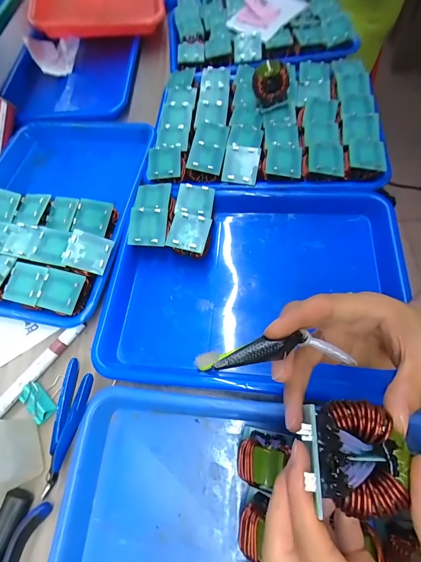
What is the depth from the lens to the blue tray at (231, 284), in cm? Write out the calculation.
Edge pixels: (109, 288), (410, 298)
Physical size parallel to the image plane ≈ 35.9 cm
Size in pixels = sqrt((410 - 109)^2 + (298 - 288)^2) = 301 px
Focal length ≈ 300 px
Depth = focal length * physical size / size in pixels = 300 * 35.9 / 301 = 35.8 cm
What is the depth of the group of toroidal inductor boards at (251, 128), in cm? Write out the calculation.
Edge pixels: (147, 158), (385, 147)
Physical size parallel to the image plane ≈ 34.8 cm
Size in pixels = sqrt((385 - 147)^2 + (158 - 147)^2) = 238 px
Depth = focal length * physical size / size in pixels = 300 * 34.8 / 238 = 43.9 cm
